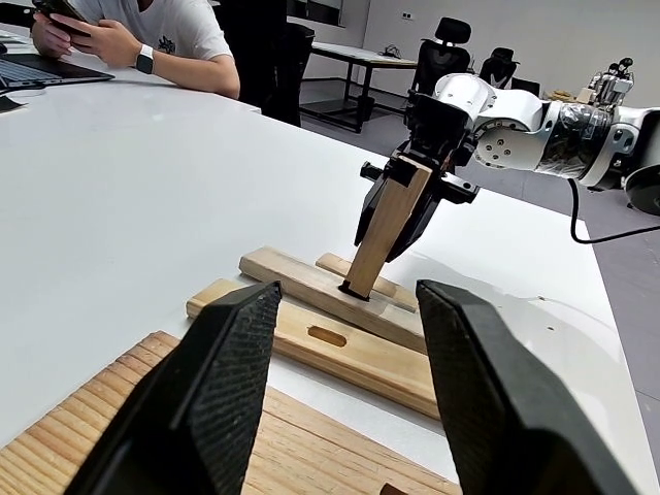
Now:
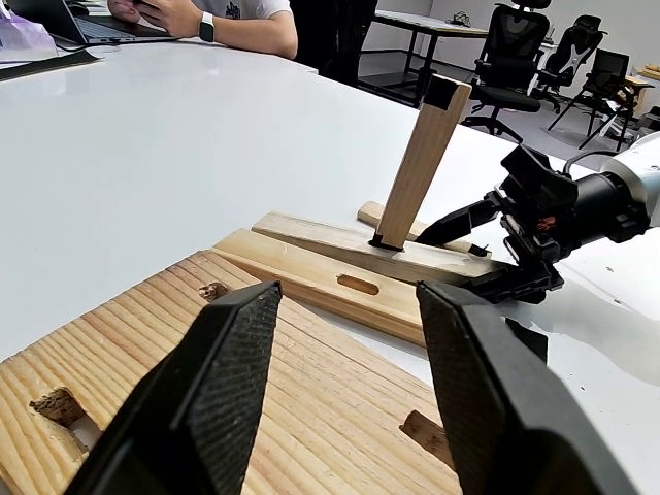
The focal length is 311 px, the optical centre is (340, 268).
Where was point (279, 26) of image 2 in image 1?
[222, 68]
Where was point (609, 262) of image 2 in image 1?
[542, 291]
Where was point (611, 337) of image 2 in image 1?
[549, 366]
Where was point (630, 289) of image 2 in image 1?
[560, 315]
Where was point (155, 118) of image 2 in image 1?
[90, 171]
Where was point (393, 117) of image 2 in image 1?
[341, 157]
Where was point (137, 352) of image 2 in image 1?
hidden
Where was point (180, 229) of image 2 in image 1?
[128, 301]
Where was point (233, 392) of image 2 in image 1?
on the gripper
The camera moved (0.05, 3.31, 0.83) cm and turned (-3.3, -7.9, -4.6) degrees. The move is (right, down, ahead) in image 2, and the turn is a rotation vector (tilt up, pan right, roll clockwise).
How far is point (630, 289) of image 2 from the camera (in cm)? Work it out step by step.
Match in image 1: (560, 315)
Lens distortion: small
Corrected for the turn = (560, 315) rotated by (3.3, 7.9, 4.6) degrees = (625, 322)
Shift in y = 322 - 289 = 33 px
Pixels from centre = 322 - 268 = 54 px
Depth = (focal length × move down - pixels from centre × move ahead) / shift = (311 × 3.31 - 54 × 0.83) / 33 = (1029.41 - 44.82) / 33 = 984.59 / 33 = 29.8 cm
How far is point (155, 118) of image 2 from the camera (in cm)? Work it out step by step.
Match in image 1: (90, 171)
Lens distortion: small
Corrected for the turn = (90, 171) rotated by (3.3, 7.9, 4.6) degrees = (158, 144)
Shift in y = 144 - 118 = 26 px
Pixels from centre = 144 - 268 = -124 px
Depth = (focal length × move down - pixels from centre × move ahead) / shift = (311 × 3.31 - (-124) × 0.83) / 26 = (1029.41 - (-102.92)) / 26 = 1132.33 / 26 = 43.6 cm
